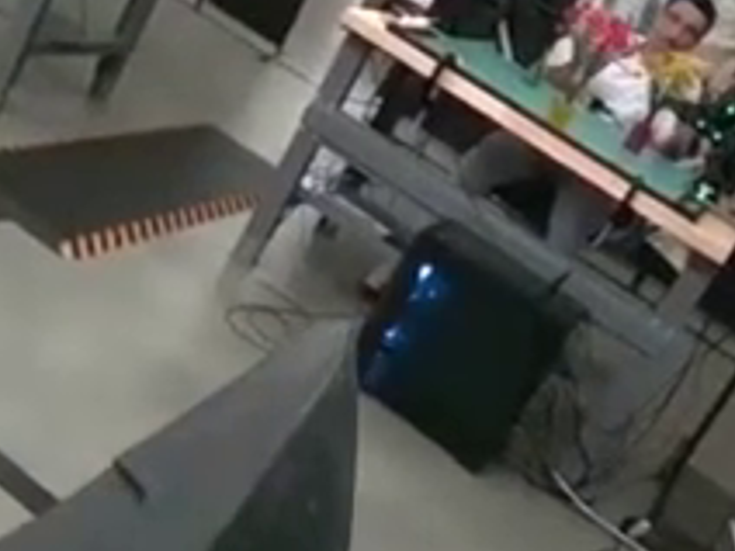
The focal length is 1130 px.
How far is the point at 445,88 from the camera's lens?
2.982 metres

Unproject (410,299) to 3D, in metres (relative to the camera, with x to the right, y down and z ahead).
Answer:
(0.116, 0.057, 2.898)

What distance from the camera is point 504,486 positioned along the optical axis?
115.34 inches

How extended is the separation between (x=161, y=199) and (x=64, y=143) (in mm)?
345

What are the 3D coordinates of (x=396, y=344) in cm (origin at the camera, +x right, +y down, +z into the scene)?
(8.2, 17.3, 294.0)

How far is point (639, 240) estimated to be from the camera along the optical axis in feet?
10.211

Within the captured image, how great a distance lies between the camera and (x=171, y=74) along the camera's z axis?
4.487 metres

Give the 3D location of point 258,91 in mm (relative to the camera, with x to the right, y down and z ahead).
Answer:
(-460, -794, 4835)

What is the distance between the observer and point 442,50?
3.067 metres

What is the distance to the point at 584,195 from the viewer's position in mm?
3183

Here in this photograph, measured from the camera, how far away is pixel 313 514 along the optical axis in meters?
0.087

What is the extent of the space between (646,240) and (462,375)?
673mm

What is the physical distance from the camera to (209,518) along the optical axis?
0.068m

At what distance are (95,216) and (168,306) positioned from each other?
401mm

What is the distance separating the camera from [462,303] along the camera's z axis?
2.846 metres

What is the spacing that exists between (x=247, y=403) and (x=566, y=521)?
294.0 cm

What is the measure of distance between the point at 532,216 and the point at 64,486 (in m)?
1.598
